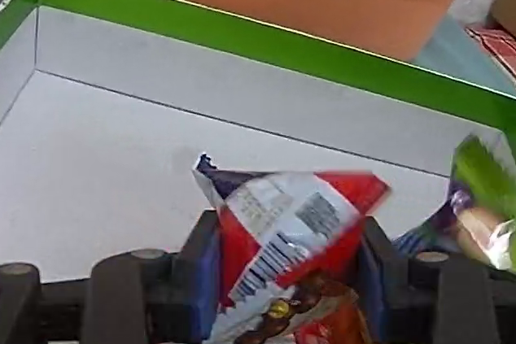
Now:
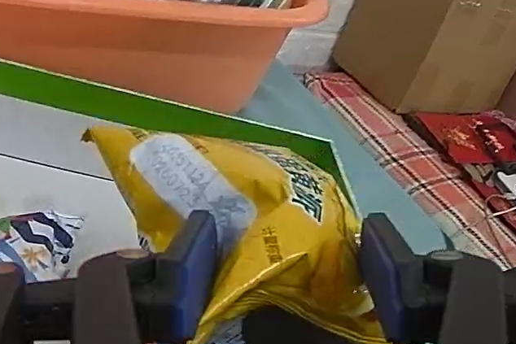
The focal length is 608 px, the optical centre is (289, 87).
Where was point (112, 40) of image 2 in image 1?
out of view
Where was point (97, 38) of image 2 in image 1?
out of view
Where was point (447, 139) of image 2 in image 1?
out of view
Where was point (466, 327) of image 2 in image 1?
on the gripper
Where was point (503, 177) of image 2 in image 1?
out of view
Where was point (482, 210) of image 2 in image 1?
out of view
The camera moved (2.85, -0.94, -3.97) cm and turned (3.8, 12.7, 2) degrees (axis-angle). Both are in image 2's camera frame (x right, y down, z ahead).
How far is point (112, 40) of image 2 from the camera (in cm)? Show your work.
Match in image 1: out of view, so can't triangulate
Depth by eye ≈ 35.2 cm
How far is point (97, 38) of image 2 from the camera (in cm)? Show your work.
Match in image 1: out of view, so can't triangulate
Depth by eye ≈ 34.5 cm
